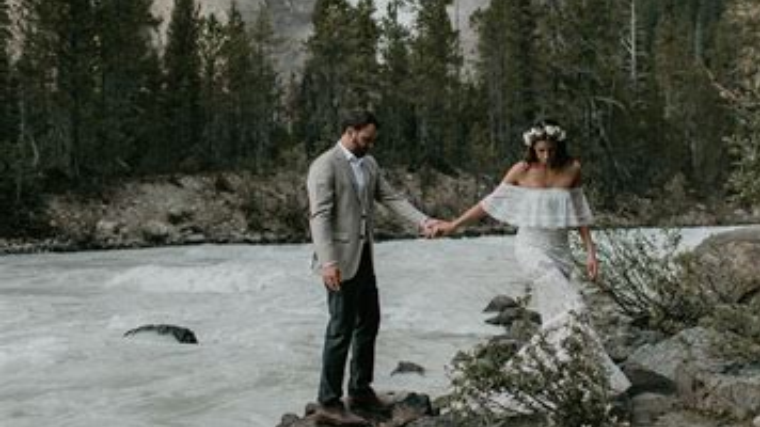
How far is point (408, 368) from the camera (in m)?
11.69
